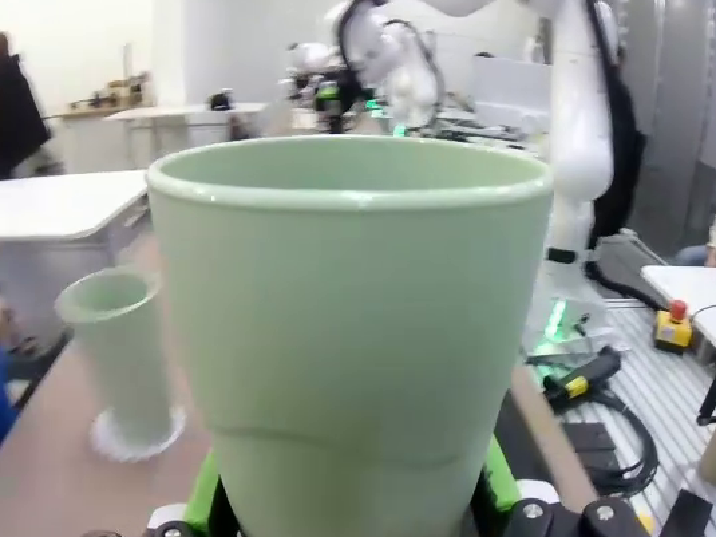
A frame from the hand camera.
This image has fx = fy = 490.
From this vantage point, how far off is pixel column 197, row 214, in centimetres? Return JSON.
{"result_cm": 6.1}
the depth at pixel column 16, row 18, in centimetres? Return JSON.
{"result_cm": 336.1}
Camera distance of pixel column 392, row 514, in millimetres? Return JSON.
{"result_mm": 84}
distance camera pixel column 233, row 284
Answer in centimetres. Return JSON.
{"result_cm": 6.3}
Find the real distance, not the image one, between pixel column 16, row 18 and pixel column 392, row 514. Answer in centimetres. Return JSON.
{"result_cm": 525.3}
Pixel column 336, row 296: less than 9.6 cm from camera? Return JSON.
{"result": true}
